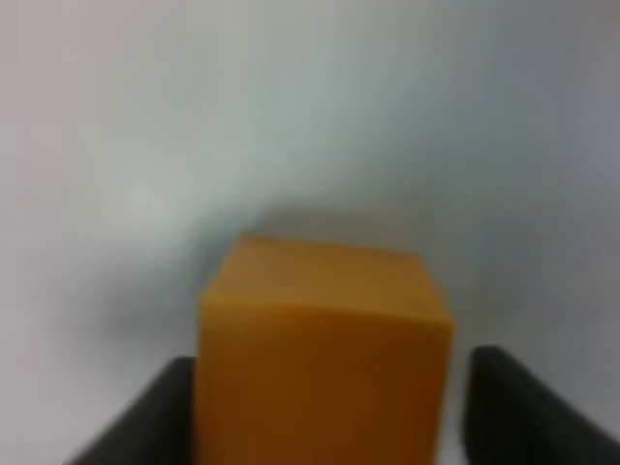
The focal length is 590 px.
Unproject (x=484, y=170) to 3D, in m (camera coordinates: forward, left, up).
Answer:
(0.127, -0.037, 0.014)

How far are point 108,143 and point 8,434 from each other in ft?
0.242

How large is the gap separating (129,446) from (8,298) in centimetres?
6.6

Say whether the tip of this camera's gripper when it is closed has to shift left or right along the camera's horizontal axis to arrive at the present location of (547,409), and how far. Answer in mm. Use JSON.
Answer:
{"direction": "right", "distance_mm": 34}

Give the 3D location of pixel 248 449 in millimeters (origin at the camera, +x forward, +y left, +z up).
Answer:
(97, 10, -35)

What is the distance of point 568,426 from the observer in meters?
0.086

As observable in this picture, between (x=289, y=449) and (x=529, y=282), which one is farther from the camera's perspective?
(x=529, y=282)

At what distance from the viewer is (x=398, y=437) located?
9.6 centimetres

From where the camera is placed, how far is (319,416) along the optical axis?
95 mm

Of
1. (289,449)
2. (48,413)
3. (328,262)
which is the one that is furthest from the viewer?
(48,413)

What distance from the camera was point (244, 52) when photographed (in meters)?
0.121

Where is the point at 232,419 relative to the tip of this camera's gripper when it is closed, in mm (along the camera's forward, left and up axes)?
(-24, 15, 0)

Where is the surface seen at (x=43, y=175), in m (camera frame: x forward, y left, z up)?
(0.127, 0.057, 0.012)

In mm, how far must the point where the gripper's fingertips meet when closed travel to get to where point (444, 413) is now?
37

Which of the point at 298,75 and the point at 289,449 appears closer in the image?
the point at 289,449

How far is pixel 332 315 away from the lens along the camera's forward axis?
9.2 cm

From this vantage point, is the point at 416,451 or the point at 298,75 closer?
the point at 416,451

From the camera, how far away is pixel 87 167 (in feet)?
0.414

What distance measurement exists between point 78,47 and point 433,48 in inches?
2.84

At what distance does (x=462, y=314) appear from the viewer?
13.4cm

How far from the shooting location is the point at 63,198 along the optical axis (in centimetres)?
12.8

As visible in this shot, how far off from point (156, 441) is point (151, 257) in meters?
0.053

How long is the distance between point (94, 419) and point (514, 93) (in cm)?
11.9

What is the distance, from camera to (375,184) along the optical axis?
0.417 ft

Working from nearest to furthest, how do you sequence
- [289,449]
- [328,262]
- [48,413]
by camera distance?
[289,449]
[328,262]
[48,413]

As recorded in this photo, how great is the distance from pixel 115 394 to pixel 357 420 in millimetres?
68
